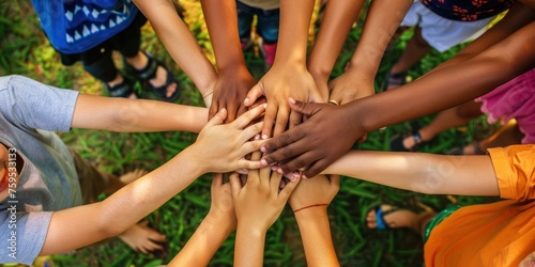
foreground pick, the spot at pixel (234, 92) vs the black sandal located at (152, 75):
the spot at pixel (234, 92)
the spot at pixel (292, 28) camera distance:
1.51 m
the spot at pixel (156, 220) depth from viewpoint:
2.02 m
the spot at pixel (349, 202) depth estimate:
2.06 m
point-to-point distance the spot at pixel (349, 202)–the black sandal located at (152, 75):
0.68 m
